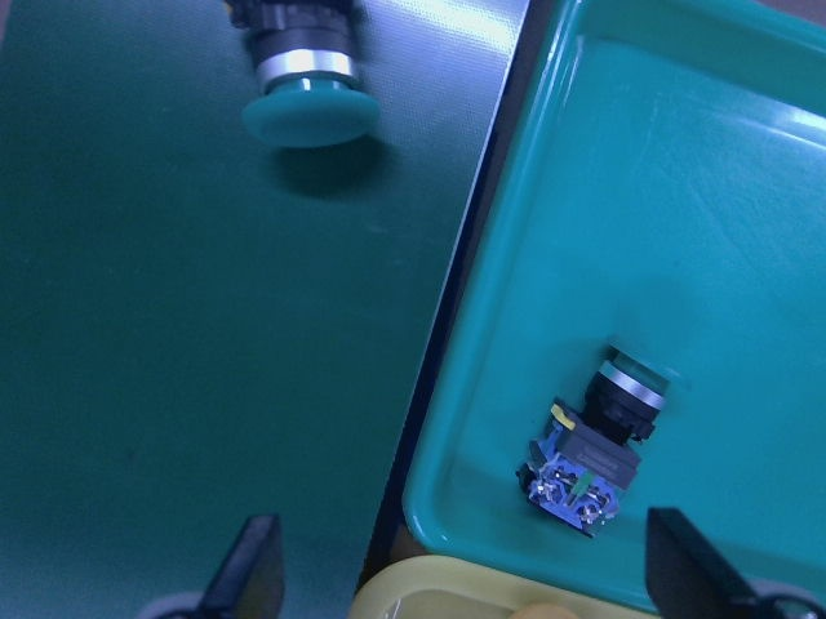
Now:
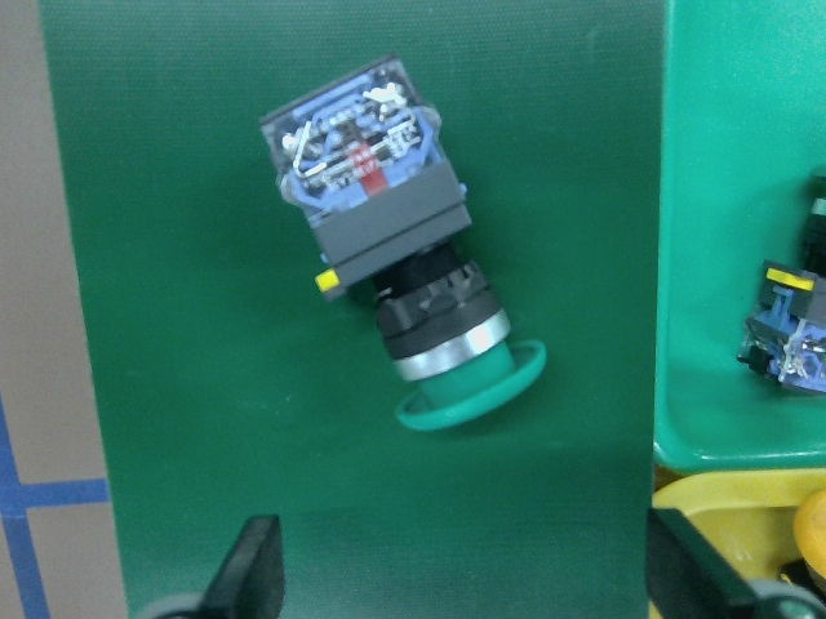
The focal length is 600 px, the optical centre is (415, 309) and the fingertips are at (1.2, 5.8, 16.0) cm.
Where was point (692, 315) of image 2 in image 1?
[488, 422]
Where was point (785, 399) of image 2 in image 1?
[545, 520]
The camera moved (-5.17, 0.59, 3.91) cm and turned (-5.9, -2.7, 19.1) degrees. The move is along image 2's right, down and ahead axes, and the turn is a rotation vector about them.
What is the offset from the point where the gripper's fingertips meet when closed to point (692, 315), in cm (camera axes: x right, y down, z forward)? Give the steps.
In image 1: (488, 422)
Lens distortion: small
Corrected for the turn = (488, 422) rotated by (5.9, 2.7, -19.1) degrees = (538, 326)
Shift in x = 538 - 692 = -154 px
Pixels from centre = 538 - 415 = 123 px
Depth = (focal length * move right - pixels from centre * move ahead) / shift = (600 * (-5.17) - 123 * 3.91) / (-154) = (-3102 - 480.93) / (-154) = -3582.93 / (-154) = 23.3 cm
Right of the camera = (x - centre x) * depth / focal length = (692 - 415) * 23.3 / 600 = 10.8 cm
Down from the camera = (y - centre y) * depth / focal length = (315 - 309) * 23.3 / 600 = 0.2 cm
Offset = (right, down, depth) - fingertips = (10.8, 0.2, 23.3) - (1.2, 5.8, 16.0) = (9.6, -5.6, 7.3) cm
Between the fingers? no
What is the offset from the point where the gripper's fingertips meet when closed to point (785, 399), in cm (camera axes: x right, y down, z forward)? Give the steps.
In image 1: (545, 520)
Lens distortion: small
Corrected for the turn = (545, 520) rotated by (5.9, 2.7, -19.1) degrees = (622, 399)
Shift in x = 622 - 785 = -163 px
Pixels from centre = 622 - 415 = 207 px
Depth = (focal length * move right - pixels from centre * move ahead) / shift = (600 * (-5.17) - 207 * 3.91) / (-163) = (-3102 - 809.37) / (-163) = -3911.37 / (-163) = 24.0 cm
Right of the camera = (x - centre x) * depth / focal length = (785 - 415) * 24.0 / 600 = 14.8 cm
Down from the camera = (y - centre y) * depth / focal length = (399 - 309) * 24.0 / 600 = 3.6 cm
Offset = (right, down, depth) - fingertips = (14.8, 3.6, 24.0) - (1.2, 5.8, 16.0) = (13.6, -2.2, 8.0) cm
Between the fingers? no
